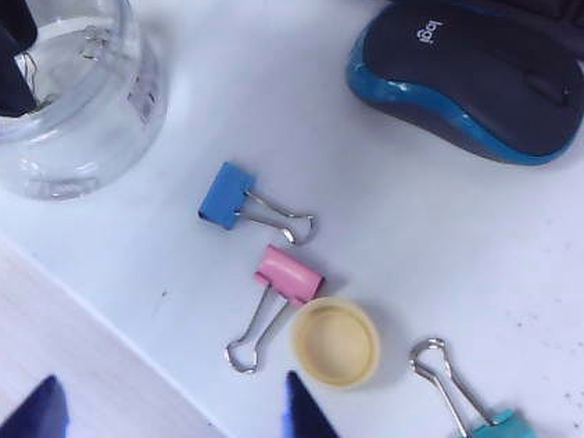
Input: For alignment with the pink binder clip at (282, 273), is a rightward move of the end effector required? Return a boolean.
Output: True
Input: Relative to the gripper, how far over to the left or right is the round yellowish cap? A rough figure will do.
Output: Right by 44 millimeters.
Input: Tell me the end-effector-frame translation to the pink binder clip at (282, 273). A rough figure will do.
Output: Right by 24 millimeters, down by 97 millimeters, forward by 125 millimeters.
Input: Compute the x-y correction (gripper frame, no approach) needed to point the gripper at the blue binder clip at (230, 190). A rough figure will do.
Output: Right by 3 millimeters, down by 81 millimeters.
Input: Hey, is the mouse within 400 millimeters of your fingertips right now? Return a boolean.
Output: True
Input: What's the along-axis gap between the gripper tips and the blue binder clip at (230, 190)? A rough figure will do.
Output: 158 millimeters.
